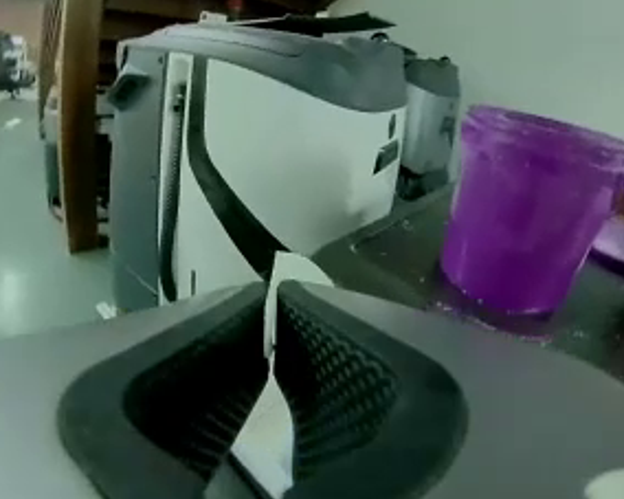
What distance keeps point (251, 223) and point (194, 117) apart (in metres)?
0.219

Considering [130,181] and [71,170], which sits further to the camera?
[71,170]

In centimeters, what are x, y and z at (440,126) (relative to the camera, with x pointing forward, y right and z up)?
(115.8, 49.3, 43.2)

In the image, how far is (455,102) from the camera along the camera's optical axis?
1.184 metres

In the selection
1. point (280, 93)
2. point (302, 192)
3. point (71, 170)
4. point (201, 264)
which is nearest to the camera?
point (280, 93)

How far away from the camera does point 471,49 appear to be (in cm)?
124.7

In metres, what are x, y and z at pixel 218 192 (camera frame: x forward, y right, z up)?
(0.584, -0.168, 0.097)

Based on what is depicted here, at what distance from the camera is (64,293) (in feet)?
4.111

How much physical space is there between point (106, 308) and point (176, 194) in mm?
768

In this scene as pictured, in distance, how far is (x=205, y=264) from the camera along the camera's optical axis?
65.7cm

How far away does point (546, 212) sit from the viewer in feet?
0.818

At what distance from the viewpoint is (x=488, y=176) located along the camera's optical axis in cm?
27.1

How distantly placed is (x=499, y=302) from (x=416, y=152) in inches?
37.08

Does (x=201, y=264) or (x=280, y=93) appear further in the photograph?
(x=201, y=264)

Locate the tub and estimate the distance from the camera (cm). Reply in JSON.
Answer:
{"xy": [532, 214], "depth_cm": 25.5}

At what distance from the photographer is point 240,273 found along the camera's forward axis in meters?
0.625

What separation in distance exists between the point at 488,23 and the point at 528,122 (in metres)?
1.394

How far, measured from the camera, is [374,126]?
22.63 inches
